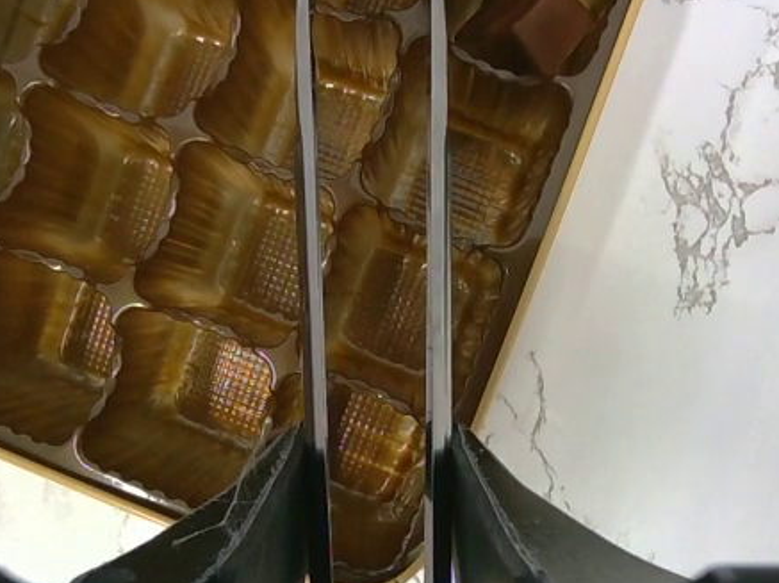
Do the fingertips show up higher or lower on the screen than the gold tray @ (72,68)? lower
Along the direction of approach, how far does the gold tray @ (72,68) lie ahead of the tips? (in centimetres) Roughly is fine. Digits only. 9
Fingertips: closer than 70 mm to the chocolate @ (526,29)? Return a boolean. false
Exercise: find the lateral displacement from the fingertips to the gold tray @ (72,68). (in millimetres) left by 80
